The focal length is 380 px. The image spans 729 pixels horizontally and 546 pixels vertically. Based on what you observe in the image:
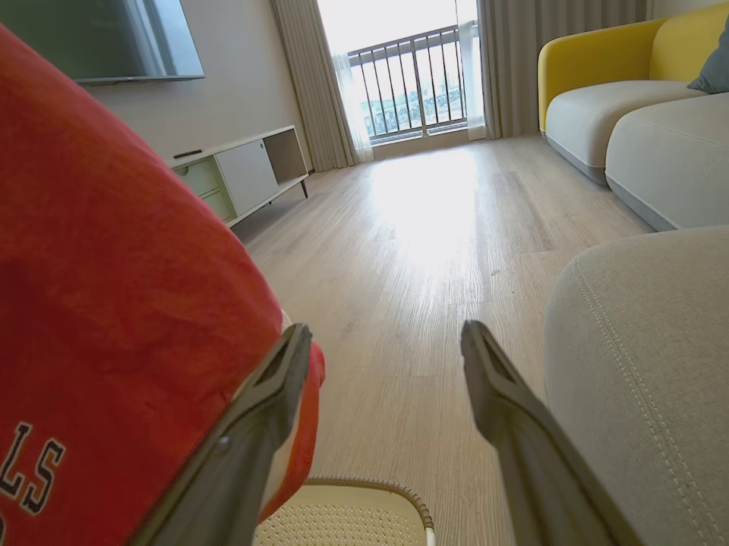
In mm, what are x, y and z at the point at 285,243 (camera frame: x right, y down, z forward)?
(-404, -147, 1980)

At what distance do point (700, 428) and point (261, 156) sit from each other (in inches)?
89.49

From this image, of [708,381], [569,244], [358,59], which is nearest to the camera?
[708,381]

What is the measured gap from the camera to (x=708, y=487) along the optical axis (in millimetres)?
203

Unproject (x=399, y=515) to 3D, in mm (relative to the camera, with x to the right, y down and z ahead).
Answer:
(40, 279, 430)

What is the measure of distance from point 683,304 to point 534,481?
36.2cm

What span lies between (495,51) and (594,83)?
1.096 m

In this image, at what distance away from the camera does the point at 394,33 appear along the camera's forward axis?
333.5 centimetres

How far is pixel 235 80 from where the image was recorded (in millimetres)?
2689

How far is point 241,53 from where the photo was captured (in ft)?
9.114

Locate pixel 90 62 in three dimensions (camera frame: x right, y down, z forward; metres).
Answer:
(-1.131, -0.871, 1.575)

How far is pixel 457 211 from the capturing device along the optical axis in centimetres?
180.6

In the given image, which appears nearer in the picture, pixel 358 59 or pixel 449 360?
pixel 449 360

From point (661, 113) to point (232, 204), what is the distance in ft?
5.845

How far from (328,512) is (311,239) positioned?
1.541 metres

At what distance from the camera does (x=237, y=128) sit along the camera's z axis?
2.672 meters

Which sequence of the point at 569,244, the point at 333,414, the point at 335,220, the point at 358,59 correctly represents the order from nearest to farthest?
the point at 333,414
the point at 569,244
the point at 335,220
the point at 358,59

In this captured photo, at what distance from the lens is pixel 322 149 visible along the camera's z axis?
12.218 feet

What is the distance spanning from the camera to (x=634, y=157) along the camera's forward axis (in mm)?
1201

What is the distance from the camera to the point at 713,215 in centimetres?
78.7

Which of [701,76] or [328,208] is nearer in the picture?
[701,76]

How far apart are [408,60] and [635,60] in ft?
6.153

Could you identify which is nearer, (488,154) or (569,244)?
(569,244)
